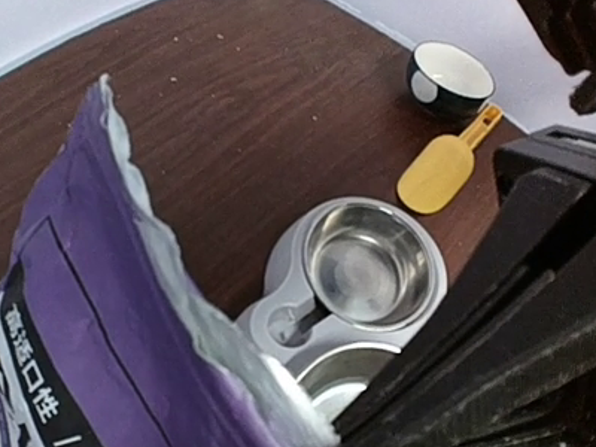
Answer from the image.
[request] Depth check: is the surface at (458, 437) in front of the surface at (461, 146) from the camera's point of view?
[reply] yes
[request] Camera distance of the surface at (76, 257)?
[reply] That's 4.6 in.
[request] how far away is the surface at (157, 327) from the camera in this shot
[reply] 4.0 in, roughly.
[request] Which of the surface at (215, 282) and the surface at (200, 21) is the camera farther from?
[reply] The surface at (200, 21), I'd say.
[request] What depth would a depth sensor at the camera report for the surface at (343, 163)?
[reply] 21.4 in, roughly.
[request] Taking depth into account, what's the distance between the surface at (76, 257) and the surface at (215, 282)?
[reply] They're about 12.3 in apart.
